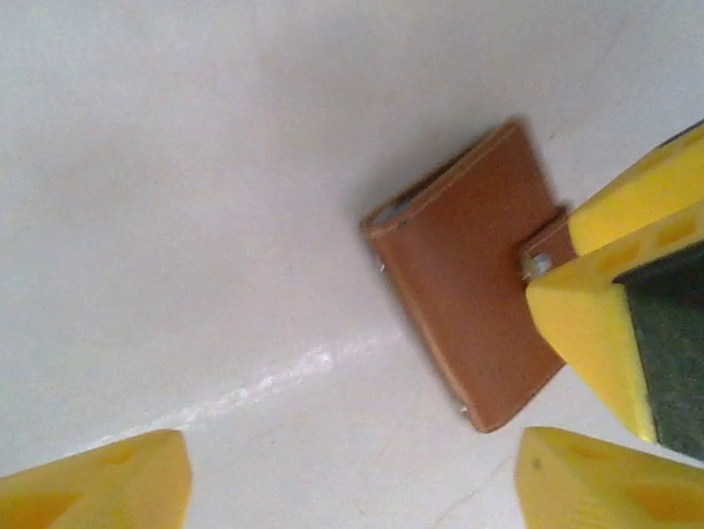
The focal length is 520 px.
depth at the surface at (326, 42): 17.0 centimeters
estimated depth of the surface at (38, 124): 13.9 centimeters
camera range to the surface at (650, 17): 23.2 centimeters
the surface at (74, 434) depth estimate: 15.7 centimeters
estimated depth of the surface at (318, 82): 17.1 centimeters
